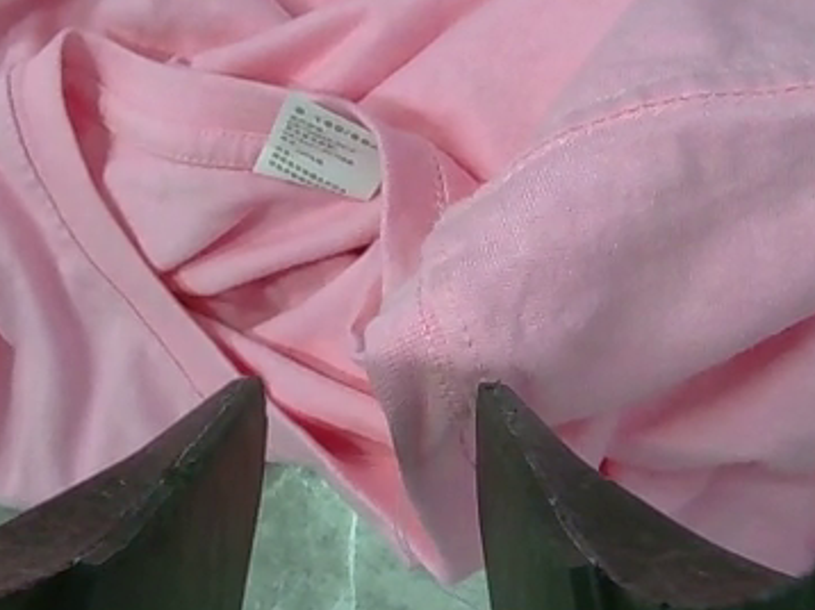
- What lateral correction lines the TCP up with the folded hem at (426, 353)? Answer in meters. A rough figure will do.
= right by 0.01
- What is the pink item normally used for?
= Wearing as clothing
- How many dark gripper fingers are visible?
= Two
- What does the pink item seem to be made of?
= It seems to be made of soft woven or knitted fabric.
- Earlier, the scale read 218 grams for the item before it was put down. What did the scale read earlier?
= The scale read 218 grams.
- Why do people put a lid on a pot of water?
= A lid keeps heat in, so the water boils faster.
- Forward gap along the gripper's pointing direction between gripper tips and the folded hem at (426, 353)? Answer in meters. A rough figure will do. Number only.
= 0.01
